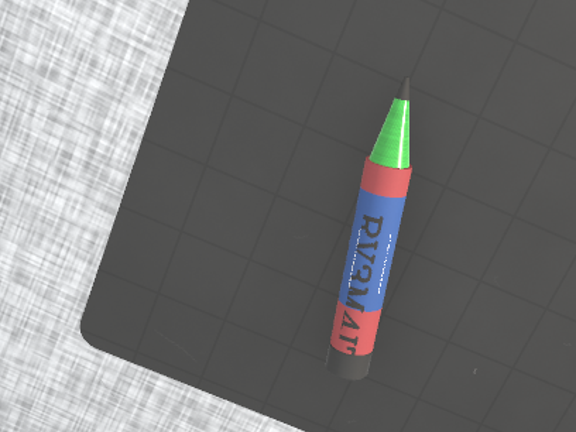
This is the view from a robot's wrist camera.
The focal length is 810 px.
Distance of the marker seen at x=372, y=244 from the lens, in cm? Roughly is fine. 29 cm
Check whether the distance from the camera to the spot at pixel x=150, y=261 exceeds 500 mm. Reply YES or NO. NO
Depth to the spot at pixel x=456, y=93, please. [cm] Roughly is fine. 29 cm
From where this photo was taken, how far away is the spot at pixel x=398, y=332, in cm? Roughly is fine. 32 cm
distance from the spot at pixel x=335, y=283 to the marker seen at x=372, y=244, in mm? 32 mm
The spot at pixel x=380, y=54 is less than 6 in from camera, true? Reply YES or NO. NO
